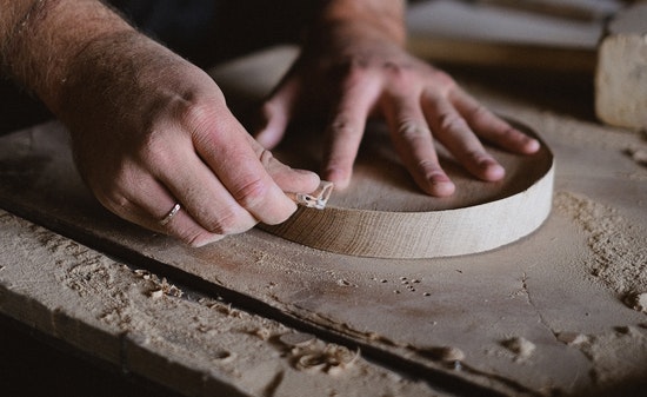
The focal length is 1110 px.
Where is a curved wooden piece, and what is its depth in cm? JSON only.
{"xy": [417, 212], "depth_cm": 77.9}
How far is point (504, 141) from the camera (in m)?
0.907
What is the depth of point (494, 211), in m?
0.795
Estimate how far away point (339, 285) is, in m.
0.757
